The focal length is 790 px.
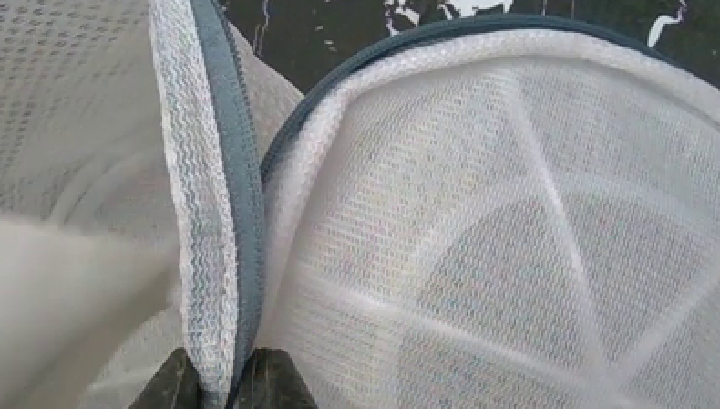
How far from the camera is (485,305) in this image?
0.528 feet

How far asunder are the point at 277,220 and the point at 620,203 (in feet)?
0.24

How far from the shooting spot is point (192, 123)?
133 mm

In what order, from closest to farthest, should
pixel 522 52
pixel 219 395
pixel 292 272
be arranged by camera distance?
pixel 219 395 → pixel 292 272 → pixel 522 52

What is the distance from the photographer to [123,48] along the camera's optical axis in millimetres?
200

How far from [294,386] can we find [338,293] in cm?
3.9

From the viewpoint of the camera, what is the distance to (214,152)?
5.19 inches

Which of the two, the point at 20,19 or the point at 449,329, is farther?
the point at 20,19

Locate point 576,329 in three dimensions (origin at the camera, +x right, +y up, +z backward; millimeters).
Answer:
(44, -26, -165)

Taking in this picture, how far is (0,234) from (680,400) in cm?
14.0

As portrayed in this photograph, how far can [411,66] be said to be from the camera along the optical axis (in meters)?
0.17

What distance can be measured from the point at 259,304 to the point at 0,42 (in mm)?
111

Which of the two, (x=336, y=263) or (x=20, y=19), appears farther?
(x=20, y=19)

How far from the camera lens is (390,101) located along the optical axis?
166mm

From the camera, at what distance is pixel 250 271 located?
5.04 inches

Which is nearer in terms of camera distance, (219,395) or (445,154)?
(219,395)

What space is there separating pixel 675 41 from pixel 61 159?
0.18 meters

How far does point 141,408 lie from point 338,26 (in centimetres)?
20.7

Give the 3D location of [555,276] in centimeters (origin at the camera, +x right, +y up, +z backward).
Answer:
(3.9, -1.5, -16.6)

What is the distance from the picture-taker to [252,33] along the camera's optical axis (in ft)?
1.00

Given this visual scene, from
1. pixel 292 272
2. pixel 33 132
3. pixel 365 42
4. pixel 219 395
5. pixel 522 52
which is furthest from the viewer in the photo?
pixel 365 42

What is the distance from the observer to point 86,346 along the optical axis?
0.499 feet

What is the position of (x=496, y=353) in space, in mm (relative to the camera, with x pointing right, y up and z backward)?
(27, -30, -159)
